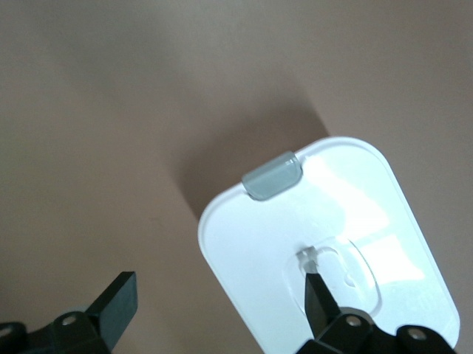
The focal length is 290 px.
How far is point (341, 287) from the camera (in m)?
0.347
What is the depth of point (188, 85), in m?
0.448
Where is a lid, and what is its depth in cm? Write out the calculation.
Position in the image: (327, 200)
Endpoints: (238, 312), (418, 226)
Span in pixels = √((418 - 238)² + (312 - 226)²) = 199 px
Real span ≈ 23.7 cm
Depth = focal length · real span / span in pixels = 290 · 23.7 / 199 = 34.5 cm
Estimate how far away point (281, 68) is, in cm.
43.8
